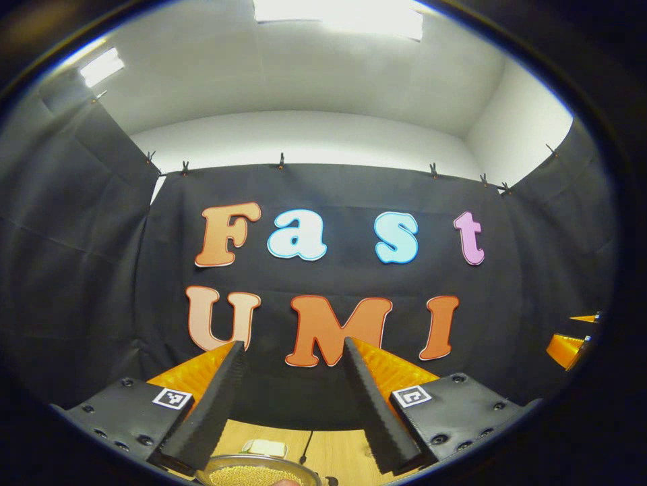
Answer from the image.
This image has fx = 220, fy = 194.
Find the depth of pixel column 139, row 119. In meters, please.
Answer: Approximately 1.282 meters.
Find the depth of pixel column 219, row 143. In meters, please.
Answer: Approximately 1.575 meters.
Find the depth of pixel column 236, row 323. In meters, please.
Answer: Approximately 0.597 meters.
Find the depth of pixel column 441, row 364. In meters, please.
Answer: Approximately 0.542 meters.
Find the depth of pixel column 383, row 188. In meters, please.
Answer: Approximately 0.728 meters.
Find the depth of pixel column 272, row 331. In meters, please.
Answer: Approximately 0.596 meters.
